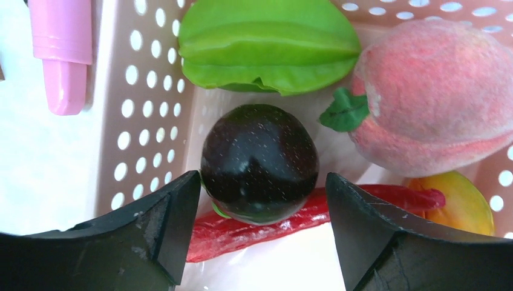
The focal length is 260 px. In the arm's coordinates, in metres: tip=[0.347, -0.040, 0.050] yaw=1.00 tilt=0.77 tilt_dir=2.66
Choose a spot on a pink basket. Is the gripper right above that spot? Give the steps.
Pink basket: at (130, 91)
Where the gripper would land: (260, 179)
Error right in the picture ~ -0.056 m
Error up in the picture ~ 0.047 m
Picture right, in the arm's axes = (cos(yaw), sin(yaw)) = (cos(1.00), sin(1.00)) = (0.540, 0.841)
Picture up, in the arm's axes = (-sin(yaw), cos(yaw)) = (-0.841, 0.540)
Move = error right * picture right + error up * picture up = -0.056 * (0.540, 0.841) + 0.047 * (-0.841, 0.540) = (-0.070, -0.022) m
Goal = tip + move = (0.347, -0.040) + (-0.070, -0.022) = (0.277, -0.062) m
Length of the move = sqrt((-0.070)**2 + (-0.022)**2) = 0.073 m
Lined up (within 0.02 m)? 0.073 >= 0.02, so no
